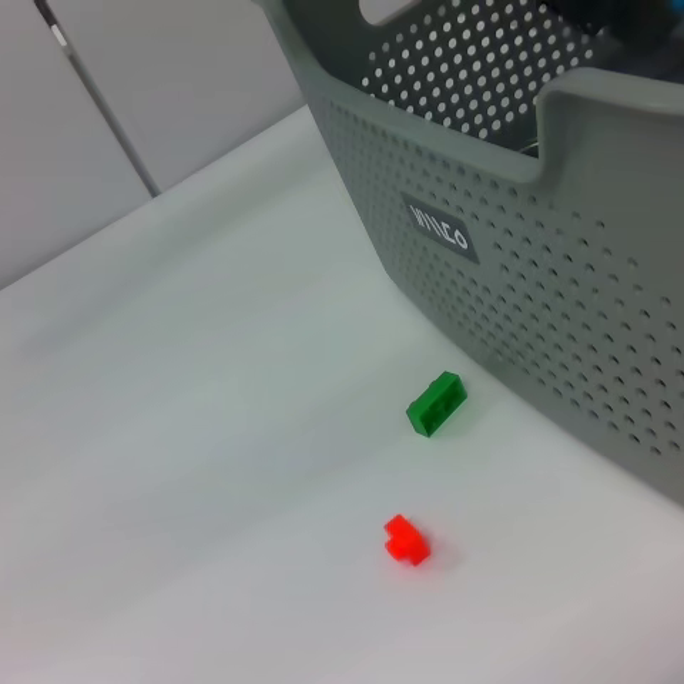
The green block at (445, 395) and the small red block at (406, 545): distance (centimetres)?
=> It comes to 8.7 cm.
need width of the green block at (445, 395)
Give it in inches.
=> The green block at (445, 395): about 0.7 in.
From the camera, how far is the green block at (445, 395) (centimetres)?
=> 42.4 cm.
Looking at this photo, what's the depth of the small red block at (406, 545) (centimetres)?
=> Approximately 36.7 cm.
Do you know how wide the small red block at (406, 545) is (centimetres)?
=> 2.1 cm, roughly.
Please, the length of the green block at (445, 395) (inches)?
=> close to 1.3 in
